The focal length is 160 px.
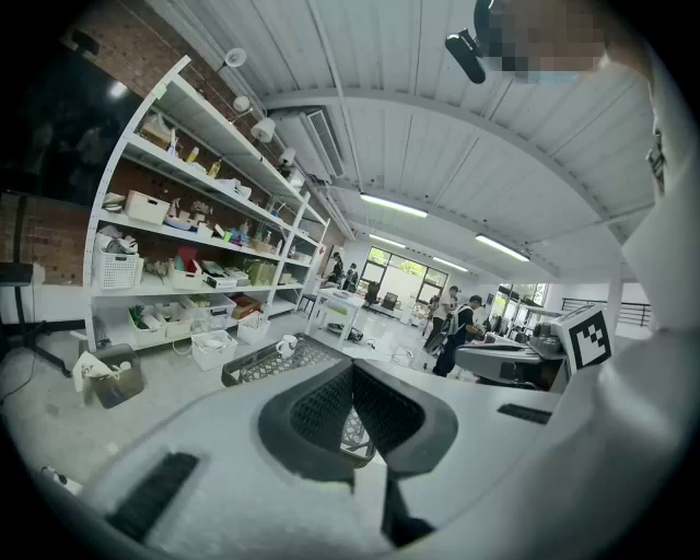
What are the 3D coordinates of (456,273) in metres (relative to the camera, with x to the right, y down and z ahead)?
(3.568, -0.177, 4.979)

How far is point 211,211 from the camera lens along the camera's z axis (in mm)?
1219

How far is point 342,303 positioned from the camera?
6.972 ft

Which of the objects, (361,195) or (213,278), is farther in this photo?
(361,195)

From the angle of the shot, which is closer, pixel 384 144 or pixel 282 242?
pixel 384 144

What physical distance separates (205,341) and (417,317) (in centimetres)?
523.6

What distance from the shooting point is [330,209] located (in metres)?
3.987

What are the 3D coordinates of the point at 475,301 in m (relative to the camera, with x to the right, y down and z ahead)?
(1.888, 0.335, 2.137)

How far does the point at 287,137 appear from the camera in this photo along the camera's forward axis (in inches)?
68.07

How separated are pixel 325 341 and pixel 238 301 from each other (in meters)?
1.398

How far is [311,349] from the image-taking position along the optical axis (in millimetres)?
914

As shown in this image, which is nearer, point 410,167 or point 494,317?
point 410,167

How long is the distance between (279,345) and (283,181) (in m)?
1.692

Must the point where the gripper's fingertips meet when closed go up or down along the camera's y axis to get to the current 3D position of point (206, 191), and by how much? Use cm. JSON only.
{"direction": "up", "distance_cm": 92.9}

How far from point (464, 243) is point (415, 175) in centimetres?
253.7

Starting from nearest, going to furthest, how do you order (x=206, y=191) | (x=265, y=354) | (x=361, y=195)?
(x=265, y=354)
(x=206, y=191)
(x=361, y=195)

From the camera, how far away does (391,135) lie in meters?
1.615

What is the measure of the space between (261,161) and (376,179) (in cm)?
214.6

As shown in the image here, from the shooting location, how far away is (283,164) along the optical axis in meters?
1.579

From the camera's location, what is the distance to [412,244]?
4709mm

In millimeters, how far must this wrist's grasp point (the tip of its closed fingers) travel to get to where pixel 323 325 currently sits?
3153

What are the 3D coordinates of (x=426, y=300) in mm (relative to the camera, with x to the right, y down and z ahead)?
(2425, 674, 4986)

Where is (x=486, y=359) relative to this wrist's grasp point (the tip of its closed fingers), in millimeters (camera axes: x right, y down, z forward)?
(145, 37, 34)

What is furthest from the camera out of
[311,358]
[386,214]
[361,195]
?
[386,214]

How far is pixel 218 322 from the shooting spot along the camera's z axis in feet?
4.219

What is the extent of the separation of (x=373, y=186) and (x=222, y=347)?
339.6 cm

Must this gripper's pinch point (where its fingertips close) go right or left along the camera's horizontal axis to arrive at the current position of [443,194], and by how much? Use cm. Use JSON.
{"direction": "right", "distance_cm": 153.8}
